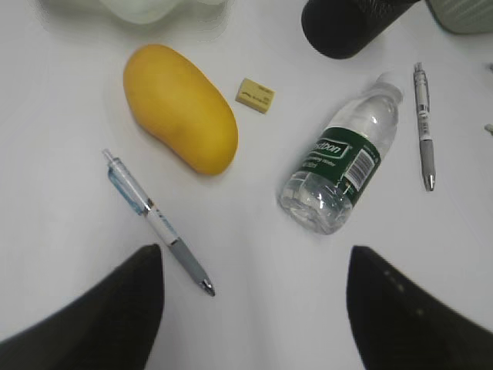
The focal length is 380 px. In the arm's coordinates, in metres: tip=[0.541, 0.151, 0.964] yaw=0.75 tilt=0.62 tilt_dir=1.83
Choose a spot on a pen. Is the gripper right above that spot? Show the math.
Pen: at (129, 188)
Going straight down, the gripper lands at: (171, 250)
Error right in the picture ≈ -0.036 m
Error up in the picture ≈ 0.049 m
Picture right, in the arm's axes = (cos(yaw), sin(yaw)) = (cos(0.75), sin(0.75)) = (0.732, 0.682)
Picture up, in the arm's axes = (-sin(yaw), cos(yaw)) = (-0.682, 0.732)
Move = error right × picture right + error up × picture up = -0.036 × (0.732, 0.682) + 0.049 × (-0.682, 0.732) = (-0.060, 0.011) m
Goal = tip + move = (0.541, 0.151) + (-0.060, 0.011) = (0.481, 0.162) m
Distance to move = √((-0.060)² + 0.011²) = 0.061 m
Lined up (within 0.02 m)? 0.061 ≥ 0.02, so no
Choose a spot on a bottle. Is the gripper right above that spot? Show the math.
Bottle: at (322, 192)
Going straight down, the gripper lands at: (171, 250)
Error right in the picture ≈ 0.112 m
Error up in the picture ≈ 0.047 m
Picture right, in the arm's axes = (cos(yaw), sin(yaw)) = (cos(0.75), sin(0.75)) = (0.732, 0.682)
Picture up, in the arm's axes = (-sin(yaw), cos(yaw)) = (-0.682, 0.732)
Move = error right × picture right + error up × picture up = 0.112 × (0.732, 0.682) + 0.047 × (-0.682, 0.732) = (0.050, 0.111) m
Goal = tip + move = (0.541, 0.151) + (0.050, 0.111) = (0.591, 0.262) m
Distance to move = √(0.050² + 0.111²) = 0.122 m
Lined up (within 0.02 m)? 0.122 ≥ 0.02, so no
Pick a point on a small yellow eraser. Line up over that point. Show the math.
Small yellow eraser: at (254, 95)
Going straight down, the gripper lands at: (171, 250)
Error right in the picture ≈ 0.069 m
Error up in the picture ≈ 0.140 m
Picture right, in the arm's axes = (cos(yaw), sin(yaw)) = (cos(0.75), sin(0.75)) = (0.732, 0.682)
Picture up, in the arm's axes = (-sin(yaw), cos(yaw)) = (-0.682, 0.732)
Move = error right × picture right + error up × picture up = 0.069 × (0.732, 0.682) + 0.140 × (-0.682, 0.732) = (-0.045, 0.150) m
Goal = tip + move = (0.541, 0.151) + (-0.045, 0.150) = (0.496, 0.301) m
Distance to move = √((-0.045)² + 0.150²) = 0.157 m
Lined up before moving (within 0.02 m)? 0.157 ≥ 0.02, so no
